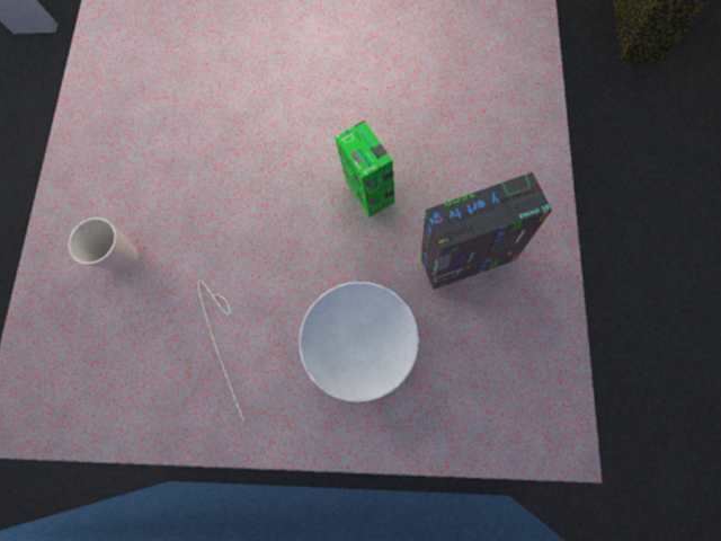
Input: From this vantage point, how far off is the cup near x=98, y=244? (in inches)
Output: 36.9
Input: Estimate depth: the box near x=366, y=168. (in inches)
Output: 31.0
Input: Which of point x=151, y=480 and the bowl near x=358, y=342 is the camera farther from?
Output: point x=151, y=480
Input: Can you measure the bowl near x=358, y=342 to point x=38, y=204? (in inches)
Output: 28.5
Input: At what distance from the camera does point x=510, y=196 appear? (in inches)
Output: 26.8
Input: Does point x=379, y=373 fall at a range of less than 20 in from the camera?
Output: No
Input: What's the z-distance of point x=105, y=534 from the camera? (in inches)
Output: 37.3
Input: Using depth, how far is the box near x=366, y=168 from the cup near x=98, y=244? (in inches)
Output: 21.3
